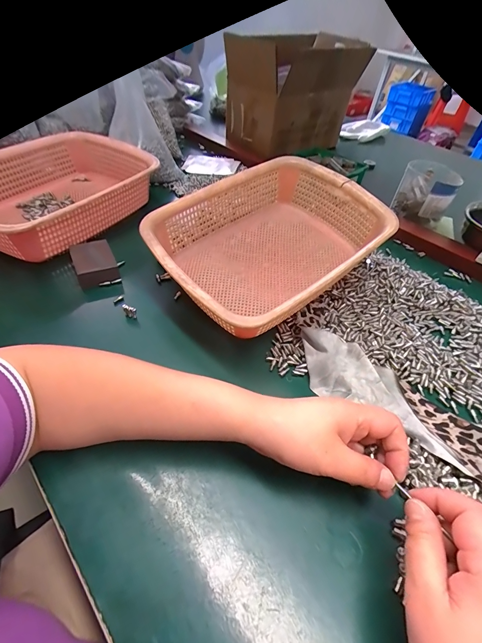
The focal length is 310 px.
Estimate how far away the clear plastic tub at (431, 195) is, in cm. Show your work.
Edges: (439, 163), (415, 220)
True size ≈ 11.8 cm
Apparent size = √((439 - 415)² + (220 - 163)²) = 62 px
Depth = focal length × true size / apparent size = 310 × 11.8 / 62 = 59.0 cm
